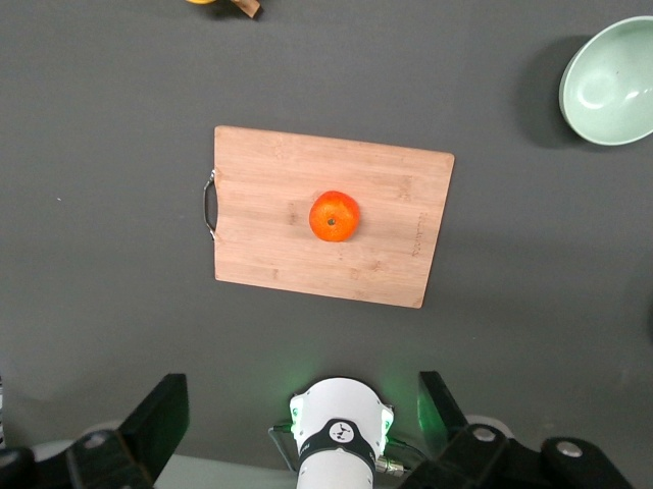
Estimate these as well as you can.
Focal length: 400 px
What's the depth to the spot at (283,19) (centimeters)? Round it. The spot at (283,19) sits about 50 centimetres away.
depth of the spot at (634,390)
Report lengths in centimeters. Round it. I'd estimate 65 centimetres.
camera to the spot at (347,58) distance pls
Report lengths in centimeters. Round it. The spot at (347,58) sits about 51 centimetres away.
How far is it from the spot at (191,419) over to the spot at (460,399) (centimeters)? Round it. Roughly 50 centimetres.
